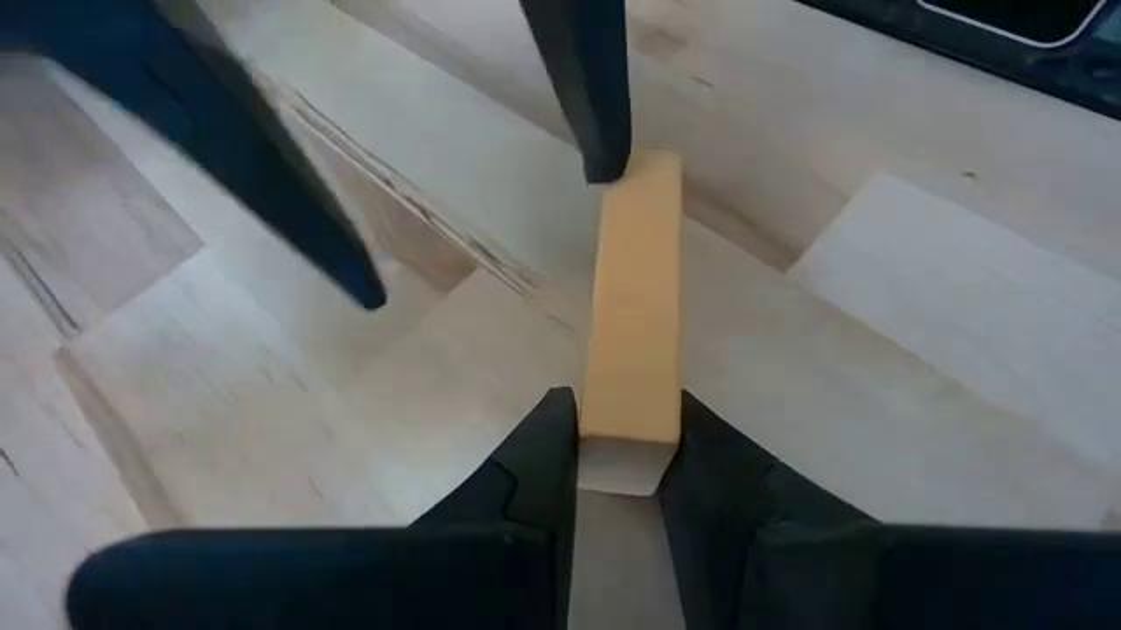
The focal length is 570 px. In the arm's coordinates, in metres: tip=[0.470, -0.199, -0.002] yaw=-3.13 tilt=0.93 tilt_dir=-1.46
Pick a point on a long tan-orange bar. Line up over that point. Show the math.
Long tan-orange bar: pixel (634, 300)
Where the gripper would land: (616, 419)
Offset right in the image ≈ 0.005 m
Offset up in the image ≈ 0.012 m
Image right, in the arm's axes = (cos(yaw), sin(yaw)) = (cos(-3.13), sin(-3.13)) = (-1.000, -0.012)
Image up, in the arm's axes = (-sin(yaw), cos(yaw)) = (0.012, -1.000)
Move = offset right * image right + offset up * image up = 0.005 * (-1.000, -0.012) + 0.012 * (0.012, -1.000) = (-0.005, -0.012) m
Target = tip + move = (0.470, -0.199) + (-0.005, -0.012) = (0.465, -0.211) m
Length of the move = sqrt((-0.005)^2 + (-0.012)^2) = 0.013 m
Lined up already (within 0.02 m)? 0.013 < 0.02, so yes
